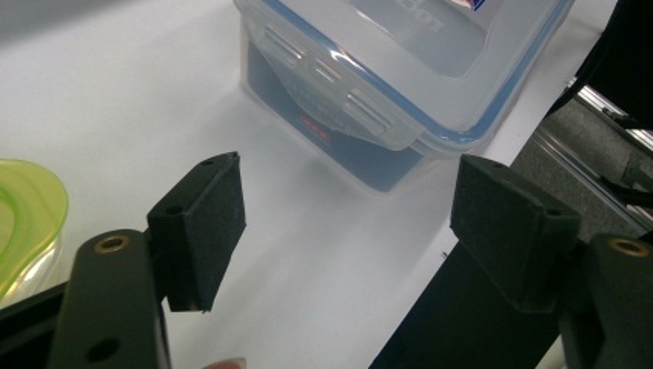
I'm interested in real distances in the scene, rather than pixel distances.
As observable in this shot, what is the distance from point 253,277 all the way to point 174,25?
0.507ft

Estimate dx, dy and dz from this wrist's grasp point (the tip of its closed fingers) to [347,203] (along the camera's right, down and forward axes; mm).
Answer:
(1, 8, 65)

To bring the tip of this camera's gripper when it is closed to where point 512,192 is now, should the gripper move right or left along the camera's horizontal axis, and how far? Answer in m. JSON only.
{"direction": "right", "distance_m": 0.036}

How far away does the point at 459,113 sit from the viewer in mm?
127

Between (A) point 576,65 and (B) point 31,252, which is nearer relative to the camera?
(B) point 31,252

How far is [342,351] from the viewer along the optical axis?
14.5 cm

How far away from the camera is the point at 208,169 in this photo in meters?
0.095

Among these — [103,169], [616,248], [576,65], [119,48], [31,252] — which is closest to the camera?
[616,248]

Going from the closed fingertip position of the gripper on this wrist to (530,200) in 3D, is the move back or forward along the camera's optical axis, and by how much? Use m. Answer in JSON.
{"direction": "back", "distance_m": 0.034}

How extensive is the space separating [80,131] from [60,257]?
0.060 metres

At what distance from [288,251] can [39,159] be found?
4.62 inches

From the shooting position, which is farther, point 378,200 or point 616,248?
point 378,200

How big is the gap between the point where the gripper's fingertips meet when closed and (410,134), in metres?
0.032

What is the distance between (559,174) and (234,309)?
54.79 inches

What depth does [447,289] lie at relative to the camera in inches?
6.70

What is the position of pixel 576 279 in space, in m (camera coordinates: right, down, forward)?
(0.053, 0.020, 0.070)

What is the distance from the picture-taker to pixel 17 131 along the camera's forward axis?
14.8 centimetres

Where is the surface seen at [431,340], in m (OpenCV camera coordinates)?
(0.050, 0.074, 0.157)

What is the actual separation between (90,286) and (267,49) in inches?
4.30

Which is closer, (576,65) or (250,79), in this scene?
(250,79)

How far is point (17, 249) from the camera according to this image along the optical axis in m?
0.090

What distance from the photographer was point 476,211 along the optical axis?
0.323 feet

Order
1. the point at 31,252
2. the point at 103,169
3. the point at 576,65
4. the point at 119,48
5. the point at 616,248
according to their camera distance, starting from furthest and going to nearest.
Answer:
the point at 576,65 > the point at 119,48 > the point at 103,169 > the point at 31,252 > the point at 616,248

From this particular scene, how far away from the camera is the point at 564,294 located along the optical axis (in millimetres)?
75

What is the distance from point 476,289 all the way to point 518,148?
0.109 metres

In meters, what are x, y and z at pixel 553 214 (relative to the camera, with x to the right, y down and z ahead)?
(0.050, 0.007, 0.073)

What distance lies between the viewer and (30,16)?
17.4cm
